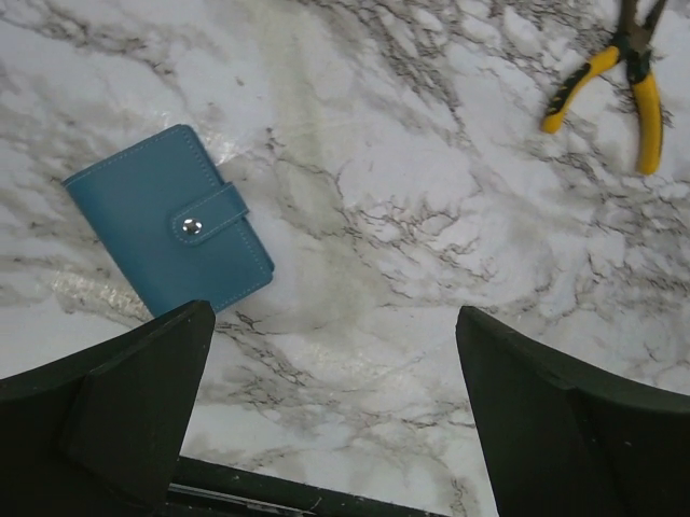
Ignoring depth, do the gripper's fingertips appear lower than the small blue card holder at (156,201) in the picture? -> yes
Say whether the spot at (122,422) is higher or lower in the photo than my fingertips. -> lower
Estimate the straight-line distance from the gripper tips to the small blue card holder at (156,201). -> about 14.2 cm
